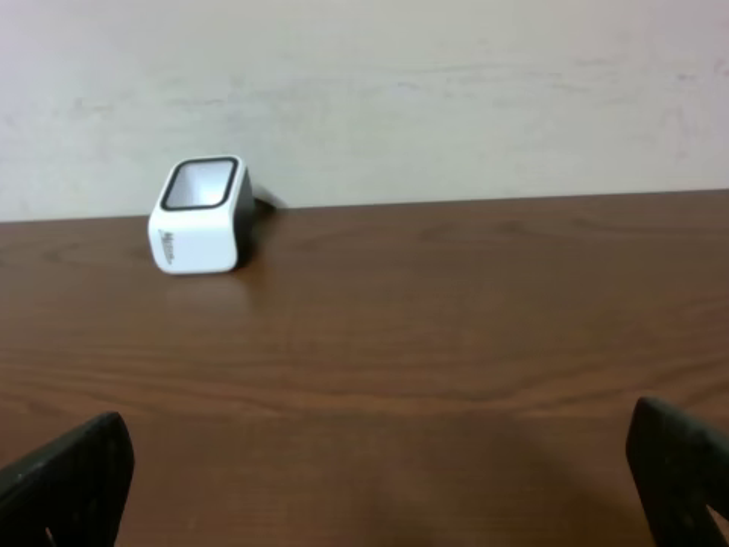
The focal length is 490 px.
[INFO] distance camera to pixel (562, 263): 45.7 centimetres
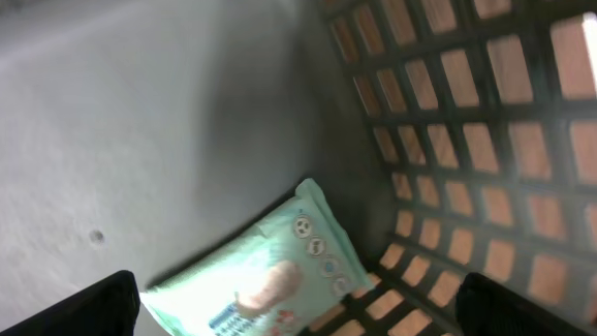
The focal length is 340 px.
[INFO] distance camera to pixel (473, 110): 15.6 centimetres
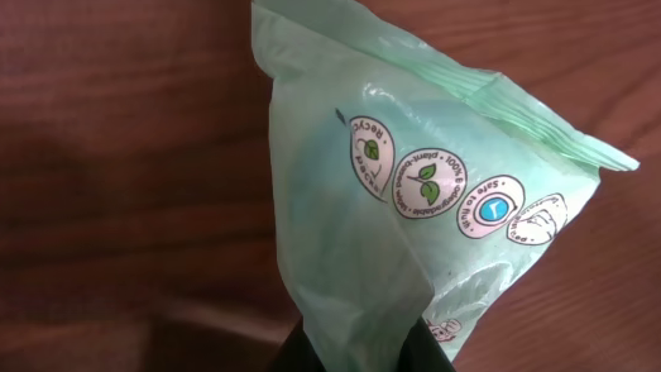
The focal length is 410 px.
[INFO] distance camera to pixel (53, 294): 13.6 centimetres
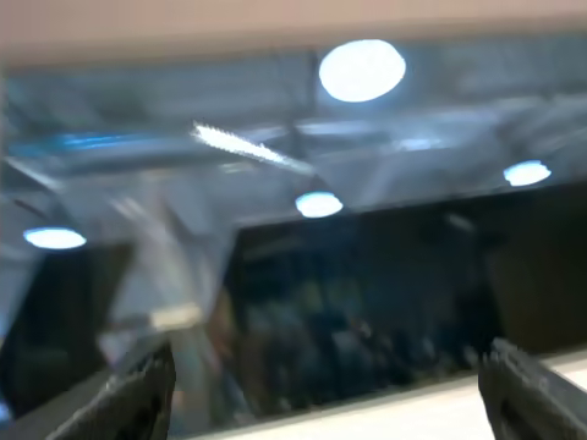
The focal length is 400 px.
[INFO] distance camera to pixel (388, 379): 83.9 centimetres
